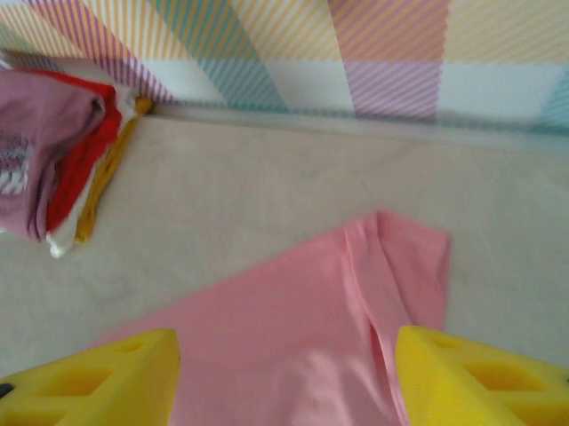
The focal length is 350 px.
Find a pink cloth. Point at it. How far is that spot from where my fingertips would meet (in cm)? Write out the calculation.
Where the fingertips would meet: pixel (285, 345), depth ≈ 9.3 cm
Pink cloth: pixel (287, 343), depth ≈ 34.5 cm
Ahead = object depth - fingertip depth = 34.5 - 9.3 = 25.2 cm
Right of the fingertips ≈ 0.6 cm
Down from the fingertips ≈ 9.4 cm
Straight-line distance = sqrt(ahead^2 + right^2 + down^2) = sqrt(25.2^2 + 0.6^2 + 9.4^2) = 26.9 cm
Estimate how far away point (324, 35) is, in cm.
30.5
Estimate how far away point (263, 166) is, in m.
0.415
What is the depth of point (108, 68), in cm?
47.7
